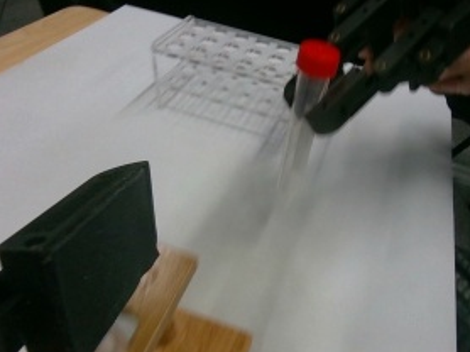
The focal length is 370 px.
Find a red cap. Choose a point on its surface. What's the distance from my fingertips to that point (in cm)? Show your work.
Where the fingertips would meet: pixel (322, 189), depth ~ 11.4 cm
Red cap: pixel (318, 55), depth ~ 17.8 cm
Ahead = object depth - fingertip depth = 17.8 - 11.4 = 6.4 cm
Right of the fingertips ~ 0.4 cm
Down from the fingertips ~ -6.1 cm
Distance = sqrt(ahead**2 + right**2 + down**2) = sqrt(6.4**2 + 0.4**2 + (-6.1)**2) = 8.9 cm
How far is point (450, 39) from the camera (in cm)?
18.7
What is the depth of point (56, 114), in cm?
36.8
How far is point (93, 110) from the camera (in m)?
0.379
